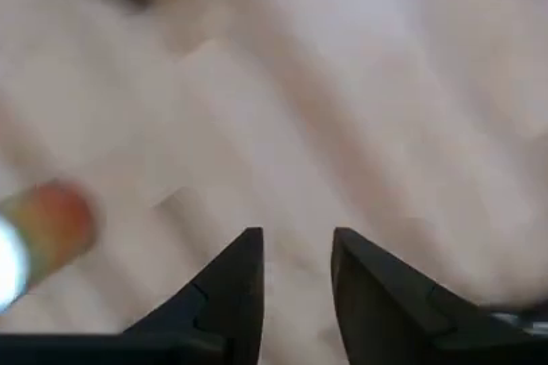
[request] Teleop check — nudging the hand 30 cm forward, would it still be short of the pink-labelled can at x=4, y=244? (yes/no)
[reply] no
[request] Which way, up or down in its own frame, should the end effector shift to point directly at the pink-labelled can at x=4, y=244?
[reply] down
